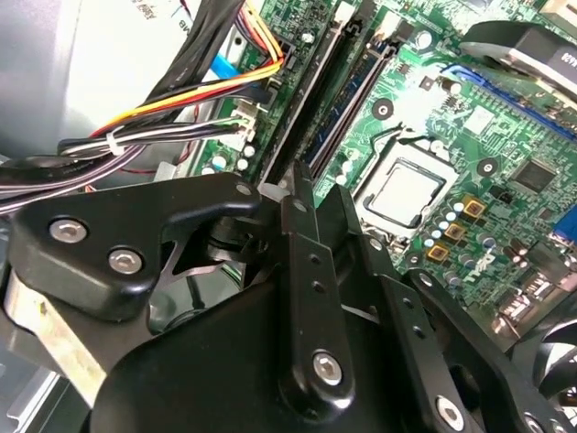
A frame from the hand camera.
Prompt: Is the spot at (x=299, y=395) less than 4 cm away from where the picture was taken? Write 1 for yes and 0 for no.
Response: 0

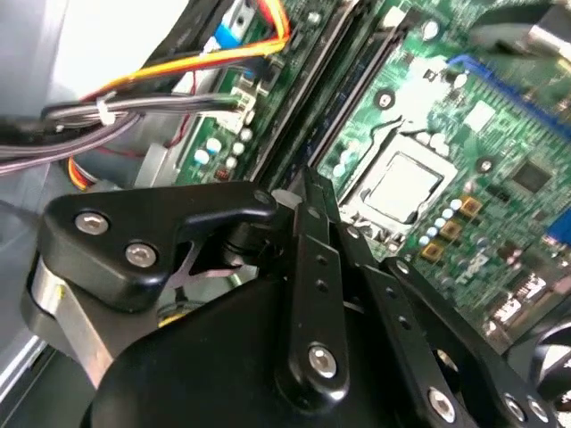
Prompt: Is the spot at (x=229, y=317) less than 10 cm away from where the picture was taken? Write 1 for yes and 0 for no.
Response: 1

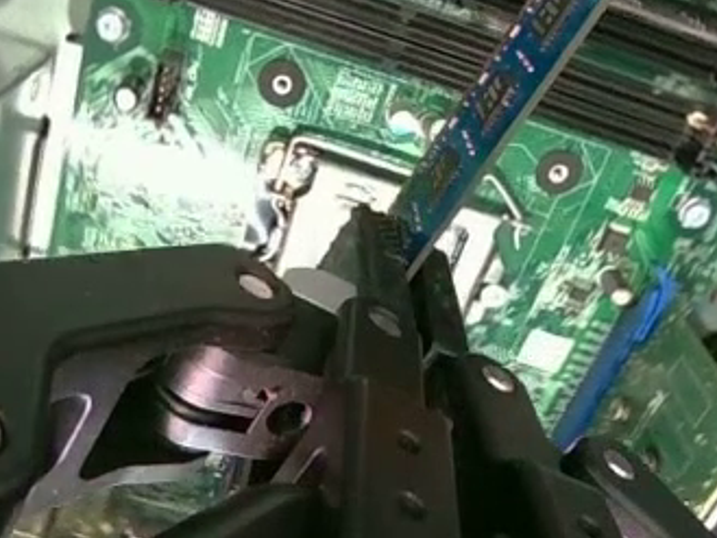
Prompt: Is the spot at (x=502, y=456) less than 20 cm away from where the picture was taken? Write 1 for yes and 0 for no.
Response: 1

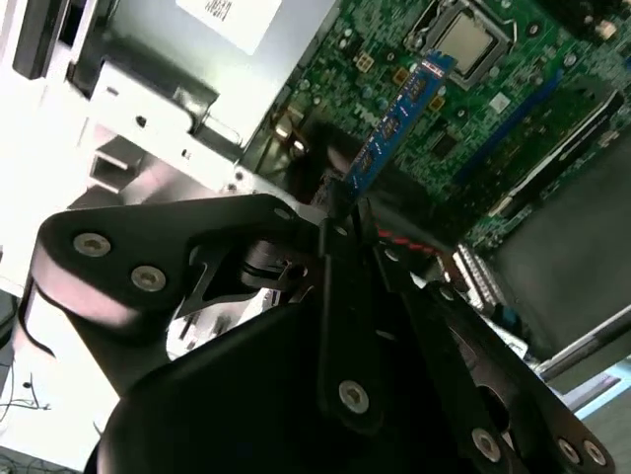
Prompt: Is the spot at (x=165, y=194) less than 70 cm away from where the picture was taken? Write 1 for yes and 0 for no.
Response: 1

